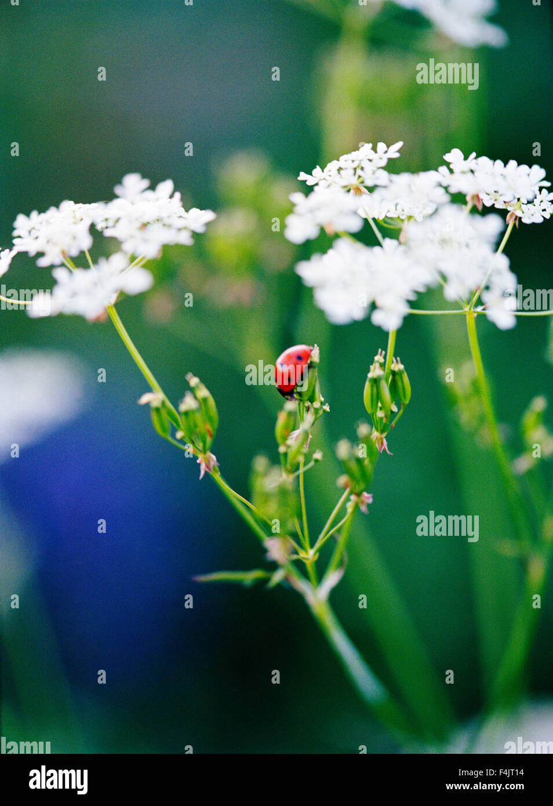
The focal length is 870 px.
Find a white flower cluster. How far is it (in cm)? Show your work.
Position in the image: (115, 221)
Edge pixels: (0, 275), (210, 210)
Apparent size = √((210 - 0)² + (275 - 210)²) = 220 px
Actual size ≈ 2.9 cm
Depth = focal length · actual size / apparent size = 870 · 2.9 / 220 = 11.5 cm
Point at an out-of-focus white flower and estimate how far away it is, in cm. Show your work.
Position in the image: (365, 281)
Edge pixels: (301, 276), (436, 280)
Apparent size = √((436 - 301)² + (280 - 276)²) = 135 px
Actual size ≈ 1.7 cm
Depth = focal length · actual size / apparent size = 870 · 1.7 / 135 = 11.0 cm
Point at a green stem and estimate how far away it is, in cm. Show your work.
Position in the image: (497, 442)
Edge pixels: (466, 313), (526, 547)
Apparent size = √((526 - 466)² + (547 - 313)²) = 242 px
Actual size ≈ 3.6 cm
Depth = focal length · actual size / apparent size = 870 · 3.6 / 242 = 12.9 cm
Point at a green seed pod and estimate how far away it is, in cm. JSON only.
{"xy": [204, 403], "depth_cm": 11.5}
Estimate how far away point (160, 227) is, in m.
0.114
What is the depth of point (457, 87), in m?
0.183
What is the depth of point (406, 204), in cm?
11.4
